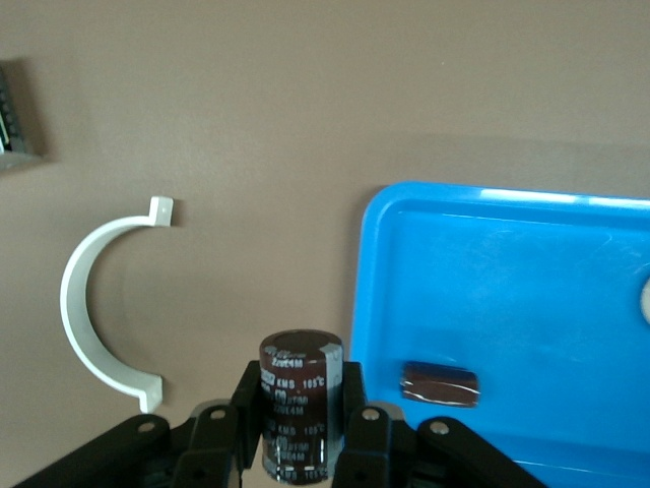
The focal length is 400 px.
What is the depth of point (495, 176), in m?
0.328
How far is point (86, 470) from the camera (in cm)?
9.2
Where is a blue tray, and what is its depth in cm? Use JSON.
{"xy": [513, 287], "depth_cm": 33.5}
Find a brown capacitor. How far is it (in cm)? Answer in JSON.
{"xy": [432, 383], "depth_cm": 32.5}
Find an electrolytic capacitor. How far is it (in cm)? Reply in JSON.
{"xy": [301, 361], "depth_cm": 12.8}
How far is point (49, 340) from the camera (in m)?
0.389
